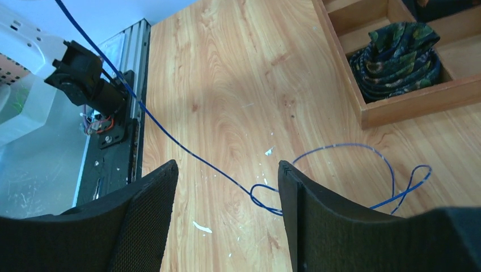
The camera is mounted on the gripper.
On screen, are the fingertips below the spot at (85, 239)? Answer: no
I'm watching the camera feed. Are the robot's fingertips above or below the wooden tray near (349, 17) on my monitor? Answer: below
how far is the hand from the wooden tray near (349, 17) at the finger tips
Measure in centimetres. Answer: about 33.0 cm
